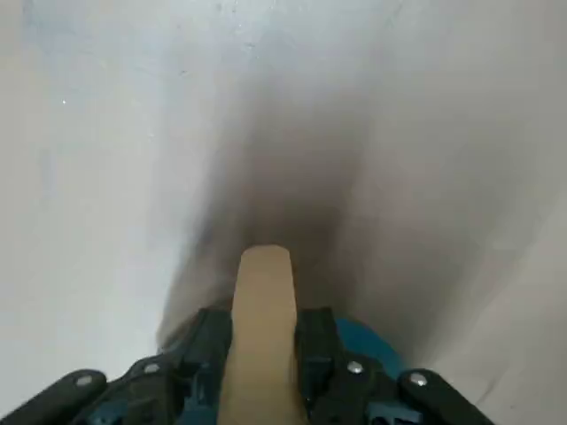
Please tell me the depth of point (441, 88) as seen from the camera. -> Roughly 20.9 cm
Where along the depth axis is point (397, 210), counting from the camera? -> Roughly 24.3 cm
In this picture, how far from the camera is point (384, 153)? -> Roughly 22.5 cm
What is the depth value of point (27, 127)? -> Roughly 20.4 cm
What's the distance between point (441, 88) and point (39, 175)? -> Roughly 25.8 cm
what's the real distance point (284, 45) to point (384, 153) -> Roughly 9.2 cm
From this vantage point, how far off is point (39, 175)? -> Roughly 21.6 cm
